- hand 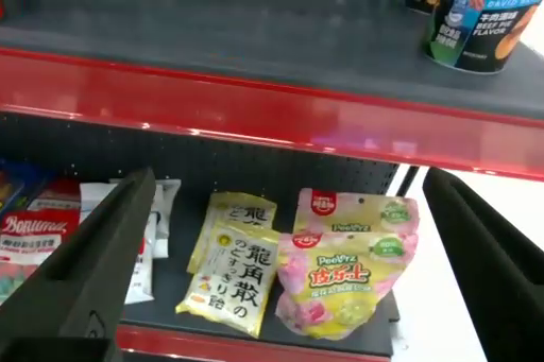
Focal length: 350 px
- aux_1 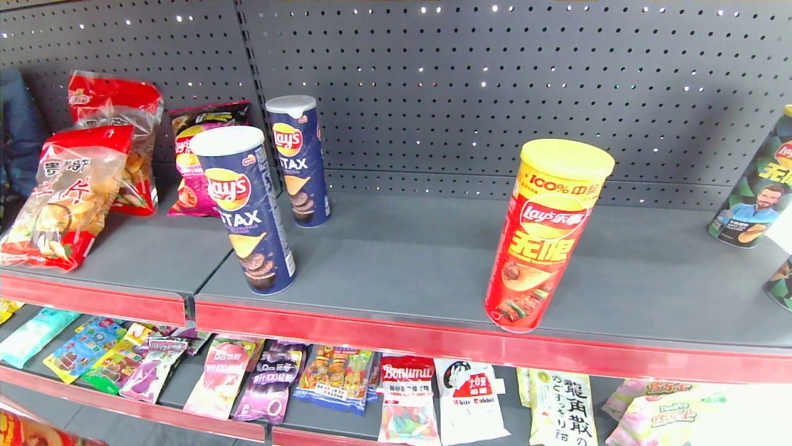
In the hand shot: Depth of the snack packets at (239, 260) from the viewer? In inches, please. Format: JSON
{"estimate_in": 23.8}
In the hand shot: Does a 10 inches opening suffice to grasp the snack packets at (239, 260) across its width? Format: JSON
{"estimate": true}
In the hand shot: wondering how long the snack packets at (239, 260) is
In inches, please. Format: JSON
{"estimate_in": 7.3}
